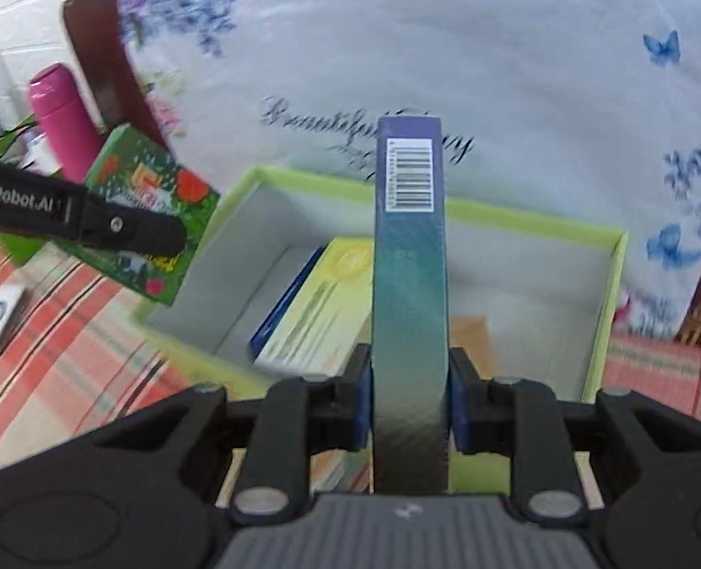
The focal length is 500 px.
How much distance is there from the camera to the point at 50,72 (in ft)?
1.474

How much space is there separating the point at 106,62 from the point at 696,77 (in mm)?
533

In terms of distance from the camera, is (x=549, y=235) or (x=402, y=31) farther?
(x=549, y=235)

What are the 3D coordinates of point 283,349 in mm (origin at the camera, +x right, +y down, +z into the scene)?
(-44, 42, 324)

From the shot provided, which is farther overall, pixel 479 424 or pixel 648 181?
pixel 648 181

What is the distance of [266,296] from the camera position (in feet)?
1.354

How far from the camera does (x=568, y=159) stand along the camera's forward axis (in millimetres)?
256

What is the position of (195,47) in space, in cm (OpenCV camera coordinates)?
(-12.8, -18.4, 35.3)

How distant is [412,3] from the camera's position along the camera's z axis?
238mm

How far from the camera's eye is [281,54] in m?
0.314

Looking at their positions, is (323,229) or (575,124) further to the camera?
(323,229)

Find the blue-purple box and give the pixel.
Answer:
(410, 298)

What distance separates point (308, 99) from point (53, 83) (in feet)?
1.111

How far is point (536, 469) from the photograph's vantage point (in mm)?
66

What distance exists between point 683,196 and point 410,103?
0.565ft

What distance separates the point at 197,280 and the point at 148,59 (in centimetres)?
21.3

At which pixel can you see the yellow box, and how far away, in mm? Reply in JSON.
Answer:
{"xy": [319, 319], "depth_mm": 332}

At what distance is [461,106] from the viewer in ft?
0.888

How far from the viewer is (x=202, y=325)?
1.214 ft
